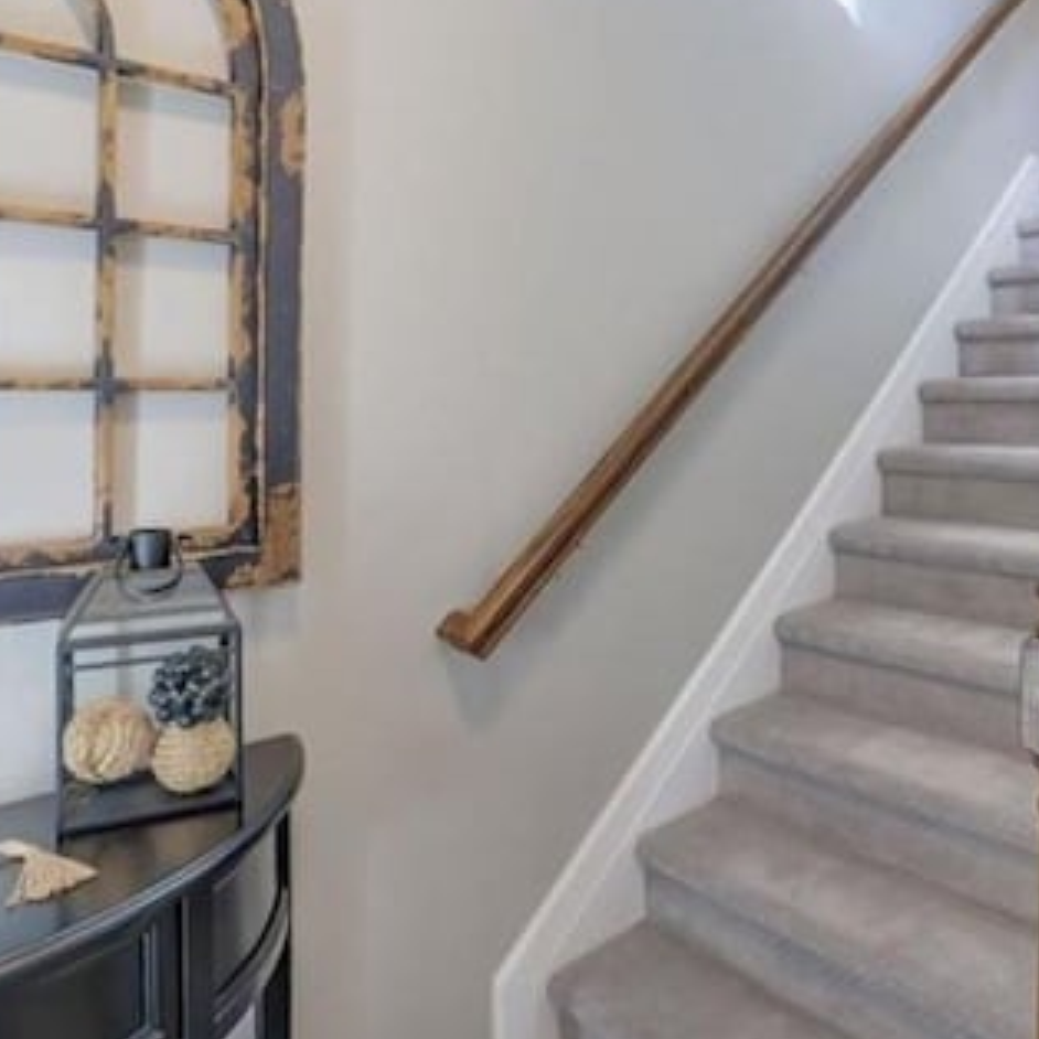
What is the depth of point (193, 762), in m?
1.199
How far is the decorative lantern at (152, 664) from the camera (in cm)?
121.6
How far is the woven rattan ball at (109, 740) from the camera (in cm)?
119.5
